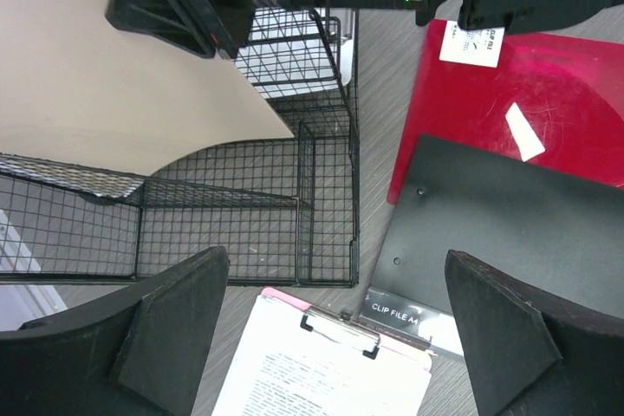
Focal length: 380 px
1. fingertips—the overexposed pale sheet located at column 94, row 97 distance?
259 millimeters
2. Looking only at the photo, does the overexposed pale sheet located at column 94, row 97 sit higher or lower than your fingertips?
higher
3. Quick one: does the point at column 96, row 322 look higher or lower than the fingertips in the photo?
lower
